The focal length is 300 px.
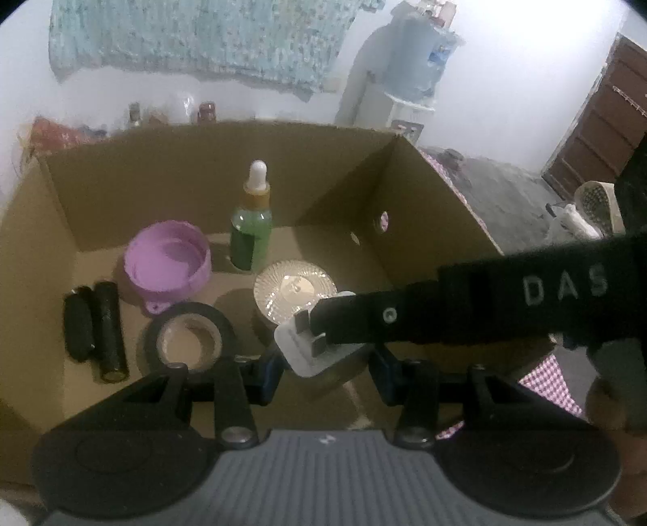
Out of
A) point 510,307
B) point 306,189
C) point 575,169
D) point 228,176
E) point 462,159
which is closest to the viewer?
point 510,307

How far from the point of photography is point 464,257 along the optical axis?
0.209 meters

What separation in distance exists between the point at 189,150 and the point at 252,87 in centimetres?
122.5

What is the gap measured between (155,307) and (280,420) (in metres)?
0.129

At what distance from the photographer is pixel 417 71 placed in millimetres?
1054

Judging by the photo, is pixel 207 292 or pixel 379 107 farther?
pixel 379 107

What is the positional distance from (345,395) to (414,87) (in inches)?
53.88

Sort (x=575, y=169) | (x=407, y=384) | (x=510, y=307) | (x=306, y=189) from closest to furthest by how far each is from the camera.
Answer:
1. (x=510, y=307)
2. (x=407, y=384)
3. (x=306, y=189)
4. (x=575, y=169)

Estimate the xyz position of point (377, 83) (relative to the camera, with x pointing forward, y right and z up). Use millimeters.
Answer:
(1218, 250, 933)

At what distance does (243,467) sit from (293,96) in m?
1.503

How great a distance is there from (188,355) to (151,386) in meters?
0.122

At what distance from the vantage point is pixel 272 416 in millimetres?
192

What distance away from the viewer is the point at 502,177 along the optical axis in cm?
195.6

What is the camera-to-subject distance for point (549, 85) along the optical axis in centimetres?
144.9

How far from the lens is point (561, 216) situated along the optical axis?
50.8 cm

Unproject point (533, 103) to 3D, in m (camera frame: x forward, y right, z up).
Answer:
(1.582, 1.564, 1.307)

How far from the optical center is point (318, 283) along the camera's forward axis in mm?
210

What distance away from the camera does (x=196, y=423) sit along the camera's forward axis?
0.169m

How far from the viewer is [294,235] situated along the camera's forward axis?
305 mm

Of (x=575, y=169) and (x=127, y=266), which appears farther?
(x=575, y=169)

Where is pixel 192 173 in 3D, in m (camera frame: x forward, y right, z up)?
(0.221, -0.110, 0.085)

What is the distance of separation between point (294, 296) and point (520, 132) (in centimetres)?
252.7

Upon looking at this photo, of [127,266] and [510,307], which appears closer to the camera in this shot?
[510,307]
